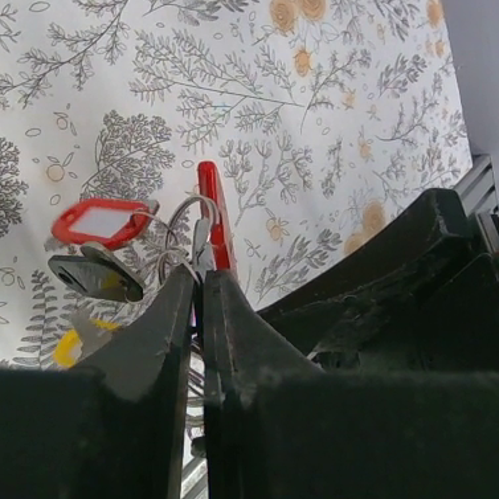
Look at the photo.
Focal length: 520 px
Relative to my gripper, is the red tag at (105, 221) on the left or the right? -> left
In the approach direction, what's the distance between the fingertips and the red tag at (105, 221), in centimeters? No need to be exact. -> 7 cm
